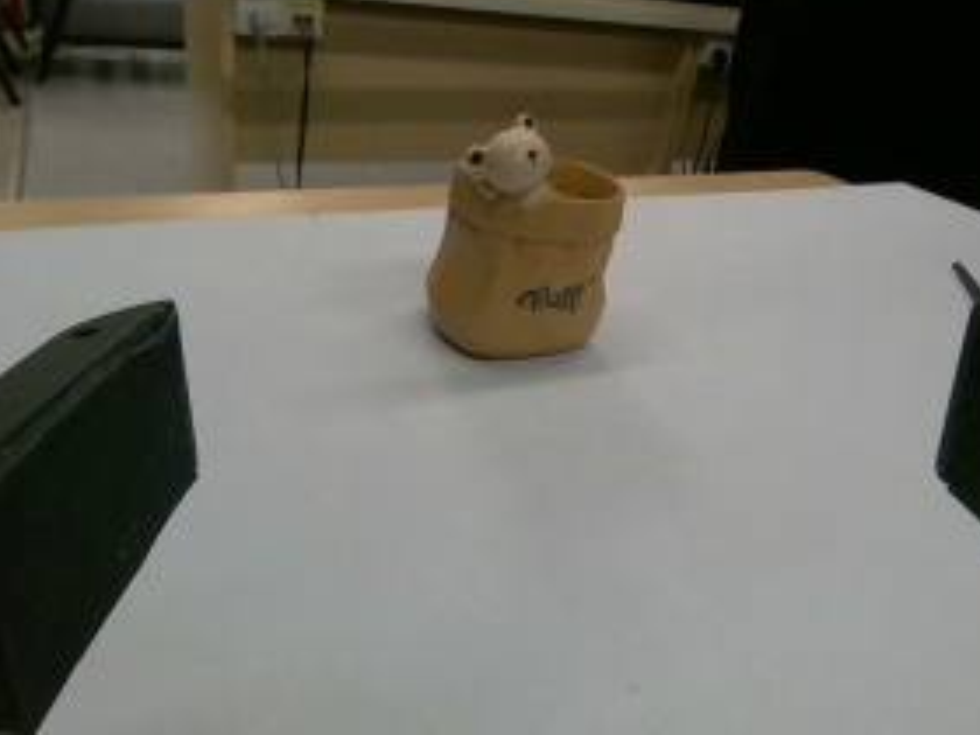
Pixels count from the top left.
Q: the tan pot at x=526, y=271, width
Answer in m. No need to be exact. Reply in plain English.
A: The estimated width of the tan pot at x=526, y=271 is 0.07m.
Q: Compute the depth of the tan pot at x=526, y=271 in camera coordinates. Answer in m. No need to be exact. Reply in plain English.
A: Seen from the camera, the tan pot at x=526, y=271 lies at a depth of 0.32m.
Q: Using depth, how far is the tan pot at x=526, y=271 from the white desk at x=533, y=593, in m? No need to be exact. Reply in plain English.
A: The white desk at x=533, y=593 lies at a distance from the tan pot at x=526, y=271 of about 0.14m.
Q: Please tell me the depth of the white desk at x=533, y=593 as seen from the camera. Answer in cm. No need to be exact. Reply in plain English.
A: Relative to the camera, the white desk at x=533, y=593 sits at a depth of 23cm.
